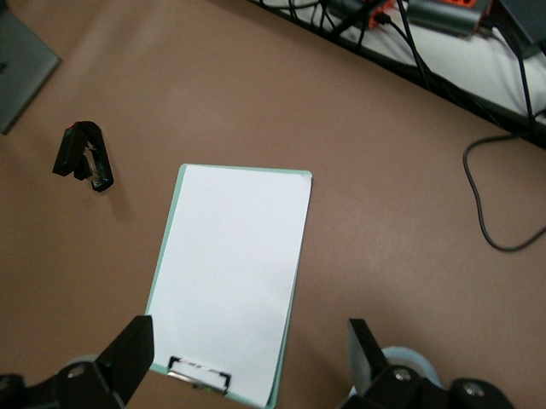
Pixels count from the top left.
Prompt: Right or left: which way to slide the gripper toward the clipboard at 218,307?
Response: left

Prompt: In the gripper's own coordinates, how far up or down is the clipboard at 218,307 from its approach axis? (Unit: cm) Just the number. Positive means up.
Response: -11.2

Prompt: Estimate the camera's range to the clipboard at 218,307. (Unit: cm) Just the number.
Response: 45.1

